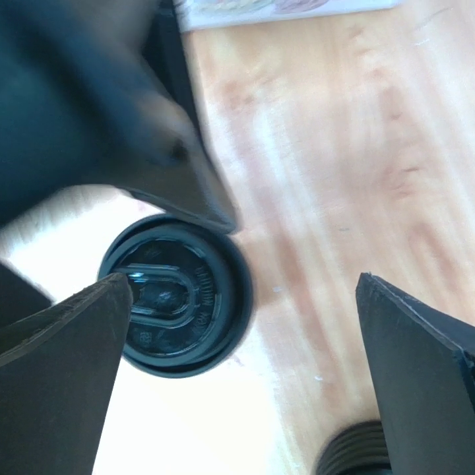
> Along the approach axis only, how far from the fingertips to the round black plastic lid at (181, 262), in inches?
In the gripper's forward direction, the gap from the tips to the round black plastic lid at (181, 262) measures 1.8 in.
> How far to the left or right of where the gripper is pointing is the round black plastic lid at (181, 262), in inches?
Centering the tool tip on the round black plastic lid at (181, 262) calls for a sideways translation of 1.3 in to the left.
